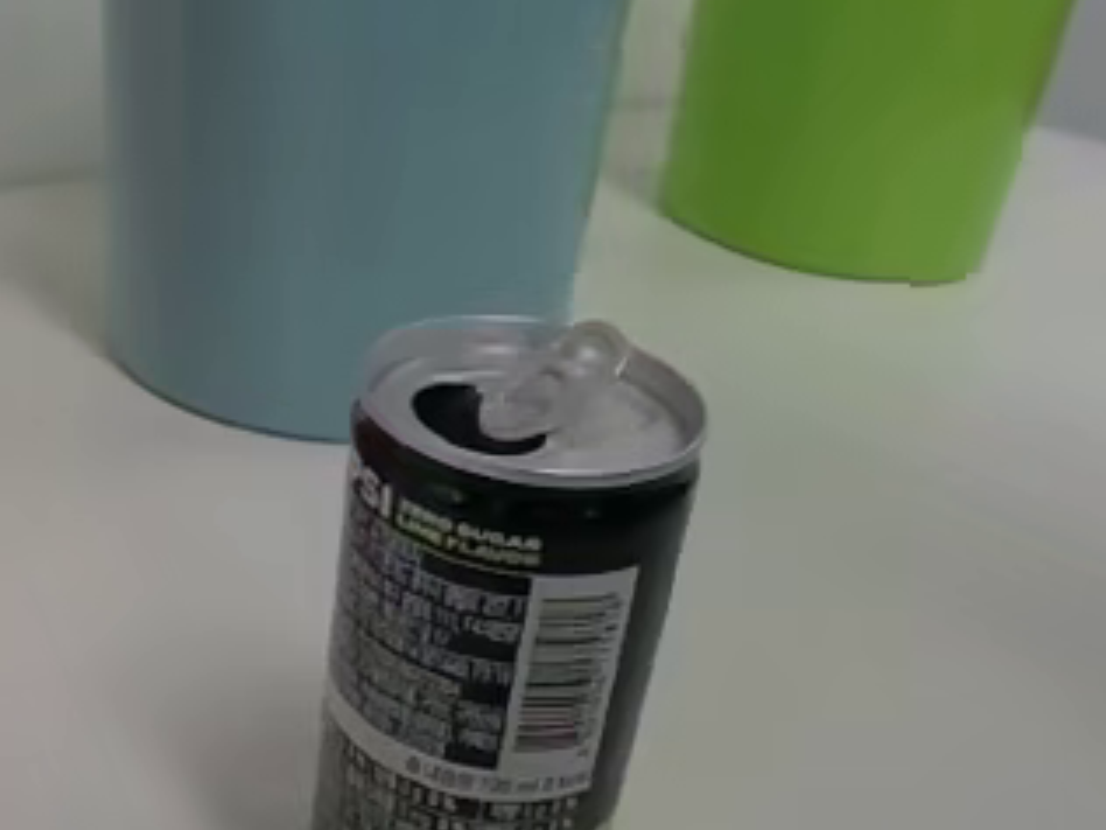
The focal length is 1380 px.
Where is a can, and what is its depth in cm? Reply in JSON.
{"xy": [512, 541], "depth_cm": 18.8}
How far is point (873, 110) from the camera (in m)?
0.55
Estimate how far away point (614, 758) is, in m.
0.22
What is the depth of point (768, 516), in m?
0.40
